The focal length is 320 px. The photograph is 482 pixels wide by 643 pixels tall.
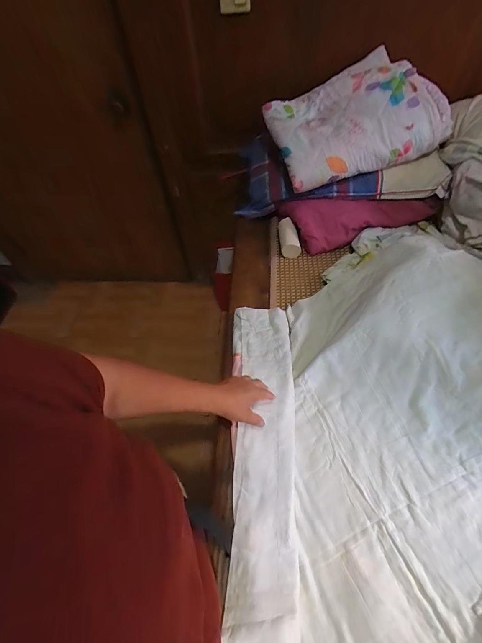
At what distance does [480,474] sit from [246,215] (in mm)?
915

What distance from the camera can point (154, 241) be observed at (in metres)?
1.682

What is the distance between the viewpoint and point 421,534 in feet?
1.786

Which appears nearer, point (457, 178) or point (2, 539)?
point (2, 539)

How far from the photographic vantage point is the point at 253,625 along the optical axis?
455mm

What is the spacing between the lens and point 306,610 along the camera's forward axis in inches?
19.47

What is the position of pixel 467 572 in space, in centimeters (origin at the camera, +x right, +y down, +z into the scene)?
(36.5, 40.4, 51.0)

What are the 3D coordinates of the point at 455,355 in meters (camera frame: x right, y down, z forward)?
(0.433, 0.068, 0.641)

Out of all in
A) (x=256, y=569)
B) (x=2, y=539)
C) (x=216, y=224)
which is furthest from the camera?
(x=216, y=224)

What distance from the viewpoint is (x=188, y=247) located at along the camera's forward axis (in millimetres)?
1673

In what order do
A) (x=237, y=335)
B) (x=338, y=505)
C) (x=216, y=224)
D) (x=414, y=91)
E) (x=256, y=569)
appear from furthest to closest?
(x=216, y=224)
(x=414, y=91)
(x=237, y=335)
(x=338, y=505)
(x=256, y=569)

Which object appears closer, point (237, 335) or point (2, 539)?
point (2, 539)

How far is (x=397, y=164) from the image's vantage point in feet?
2.988

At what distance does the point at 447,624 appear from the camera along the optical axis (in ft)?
1.569

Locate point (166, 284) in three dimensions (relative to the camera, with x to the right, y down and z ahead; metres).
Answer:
(-0.407, -0.202, 1.725)

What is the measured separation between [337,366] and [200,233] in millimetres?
1119

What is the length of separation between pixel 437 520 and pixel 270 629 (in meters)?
0.330

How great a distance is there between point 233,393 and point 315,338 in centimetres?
30.9

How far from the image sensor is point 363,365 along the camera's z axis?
2.277 ft

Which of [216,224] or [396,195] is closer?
[396,195]

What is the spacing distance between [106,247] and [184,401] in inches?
59.20

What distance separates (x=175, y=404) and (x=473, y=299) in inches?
25.22

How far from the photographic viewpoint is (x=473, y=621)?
1.600 ft
